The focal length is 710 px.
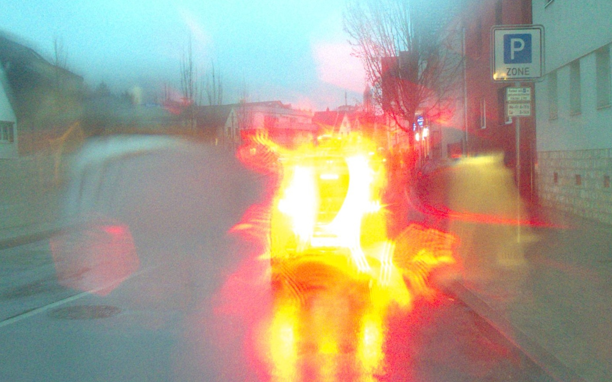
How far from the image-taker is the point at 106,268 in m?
10.3

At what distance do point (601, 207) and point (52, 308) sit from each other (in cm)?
1125

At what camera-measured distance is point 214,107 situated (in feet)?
137

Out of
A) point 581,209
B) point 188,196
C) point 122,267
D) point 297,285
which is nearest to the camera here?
point 297,285

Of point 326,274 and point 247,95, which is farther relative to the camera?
point 247,95

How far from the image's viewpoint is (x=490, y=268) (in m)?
9.69

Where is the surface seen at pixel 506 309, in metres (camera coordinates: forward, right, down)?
(7.26, 2.06, 1.16)

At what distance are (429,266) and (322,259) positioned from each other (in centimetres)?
185

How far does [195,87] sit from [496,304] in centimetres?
2972

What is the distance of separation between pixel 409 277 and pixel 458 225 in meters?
3.93

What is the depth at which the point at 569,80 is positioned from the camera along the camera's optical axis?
54.2 feet

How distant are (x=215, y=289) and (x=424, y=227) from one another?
5.62 meters

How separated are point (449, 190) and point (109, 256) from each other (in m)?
6.08

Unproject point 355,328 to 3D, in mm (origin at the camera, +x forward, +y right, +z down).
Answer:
(9619, 670, 1768)

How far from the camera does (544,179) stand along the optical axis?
19.4 m

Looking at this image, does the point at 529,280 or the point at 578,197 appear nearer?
the point at 529,280

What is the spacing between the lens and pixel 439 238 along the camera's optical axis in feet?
43.8

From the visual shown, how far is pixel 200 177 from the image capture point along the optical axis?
3270 centimetres

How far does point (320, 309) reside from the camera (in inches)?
378

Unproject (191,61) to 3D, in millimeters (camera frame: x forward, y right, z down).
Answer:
(35364, -5739, -6170)

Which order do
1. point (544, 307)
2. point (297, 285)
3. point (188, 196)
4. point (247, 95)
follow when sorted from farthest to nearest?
point (247, 95), point (188, 196), point (297, 285), point (544, 307)

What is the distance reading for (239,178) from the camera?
143 ft
